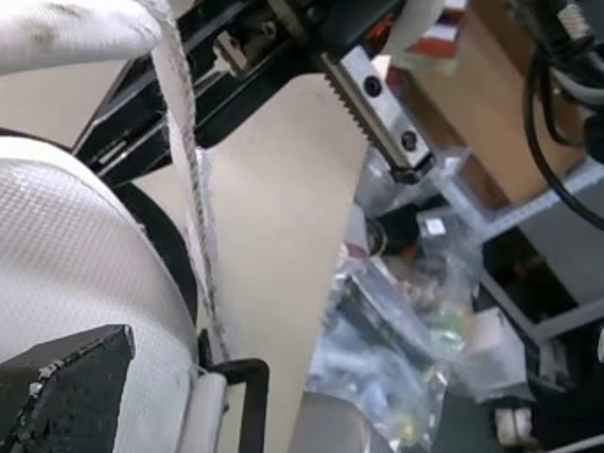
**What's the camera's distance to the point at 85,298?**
0.116 m

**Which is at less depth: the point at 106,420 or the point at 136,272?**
The point at 106,420

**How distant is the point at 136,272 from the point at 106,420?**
0.047 m

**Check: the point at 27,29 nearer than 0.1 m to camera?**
Yes

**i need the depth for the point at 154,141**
0.171 m

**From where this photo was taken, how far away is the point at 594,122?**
0.334 m

